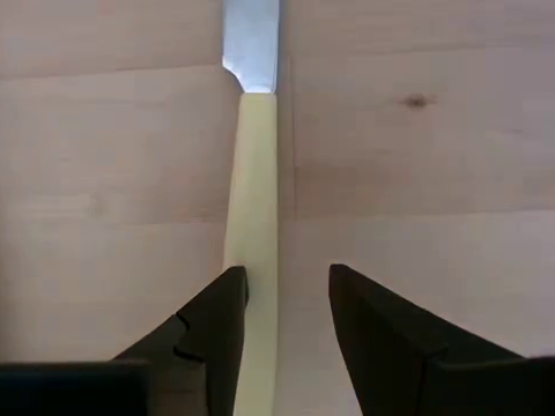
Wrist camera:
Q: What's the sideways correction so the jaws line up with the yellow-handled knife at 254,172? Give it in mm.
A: 8 mm to the left
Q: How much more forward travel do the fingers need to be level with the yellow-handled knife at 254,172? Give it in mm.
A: 6 mm
